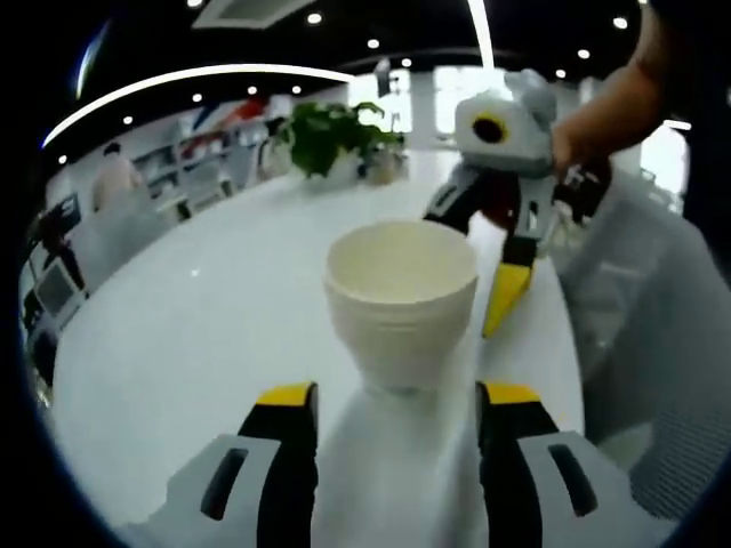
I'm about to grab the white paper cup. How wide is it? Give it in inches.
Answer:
2.5 inches
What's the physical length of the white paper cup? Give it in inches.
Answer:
3.6 inches
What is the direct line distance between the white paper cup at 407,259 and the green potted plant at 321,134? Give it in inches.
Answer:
23.7 inches
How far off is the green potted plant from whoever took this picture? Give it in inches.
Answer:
21.5 inches
